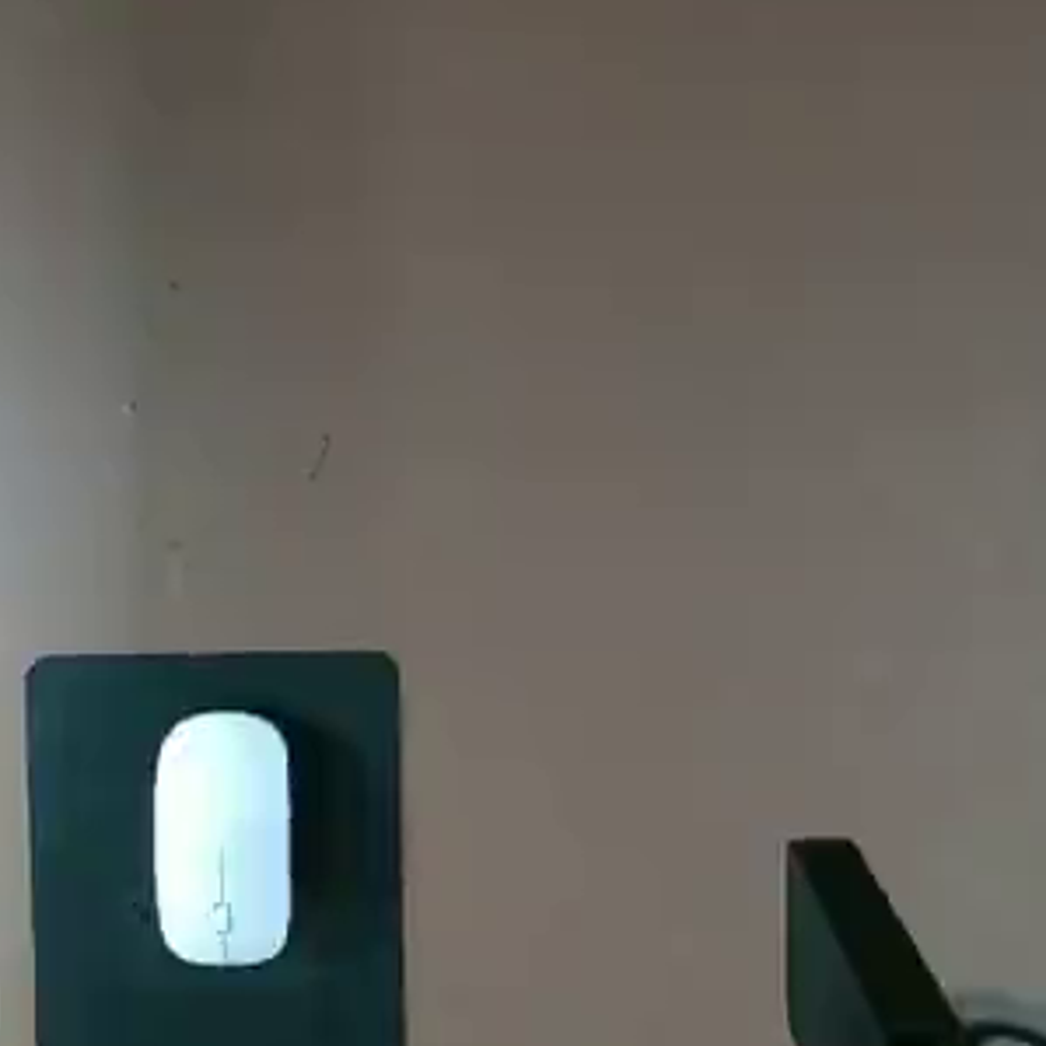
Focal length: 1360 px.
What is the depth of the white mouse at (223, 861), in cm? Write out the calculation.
Actual size ≈ 10.8 cm
Edge pixels: (223, 711), (223, 963)
Size in the image = 963 - 711 = 252 px
Distance = focal length × actual size / size in the image = 1360 × 10.8 / 252 = 58.3 cm
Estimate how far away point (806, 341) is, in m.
0.590
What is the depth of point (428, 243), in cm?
58.6
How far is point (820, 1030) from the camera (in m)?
0.124
